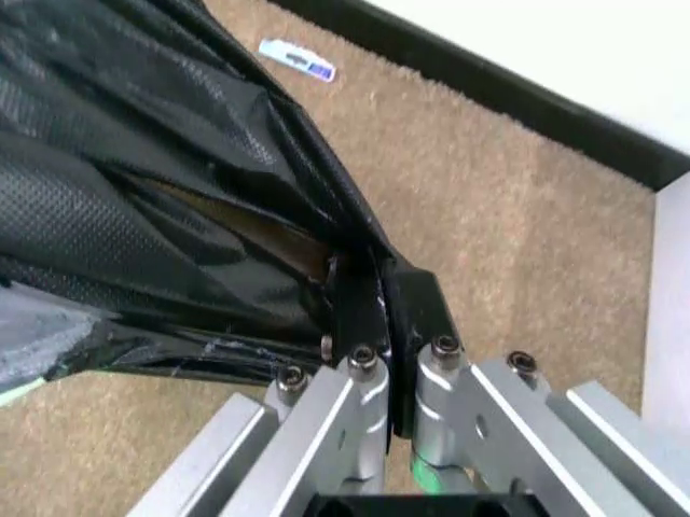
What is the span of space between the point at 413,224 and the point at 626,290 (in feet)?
0.934

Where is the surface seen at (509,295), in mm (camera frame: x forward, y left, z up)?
(425, -205, -31)

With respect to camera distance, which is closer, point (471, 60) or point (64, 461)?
point (64, 461)

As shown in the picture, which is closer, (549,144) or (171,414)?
(171,414)

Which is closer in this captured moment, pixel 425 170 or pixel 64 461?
pixel 64 461

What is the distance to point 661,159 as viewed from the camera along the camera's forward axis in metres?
0.460

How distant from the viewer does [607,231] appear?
464mm

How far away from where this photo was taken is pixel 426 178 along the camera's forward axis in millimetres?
455

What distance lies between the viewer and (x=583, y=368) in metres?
0.410

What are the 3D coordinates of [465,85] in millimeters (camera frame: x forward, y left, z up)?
(485, -173, 184)

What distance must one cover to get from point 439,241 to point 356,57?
0.227 meters

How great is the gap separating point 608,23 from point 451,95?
0.179m

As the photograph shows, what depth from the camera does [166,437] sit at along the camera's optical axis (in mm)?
352

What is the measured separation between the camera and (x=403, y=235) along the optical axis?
43.0 centimetres

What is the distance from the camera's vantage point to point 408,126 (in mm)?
470

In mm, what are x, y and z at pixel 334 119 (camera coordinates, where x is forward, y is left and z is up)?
(462, 9, 141)

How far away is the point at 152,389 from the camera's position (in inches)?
14.45

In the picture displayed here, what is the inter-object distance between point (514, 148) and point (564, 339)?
0.664 feet

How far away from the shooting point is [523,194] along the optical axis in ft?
1.529

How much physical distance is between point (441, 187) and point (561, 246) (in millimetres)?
166

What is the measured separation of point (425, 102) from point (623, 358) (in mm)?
346
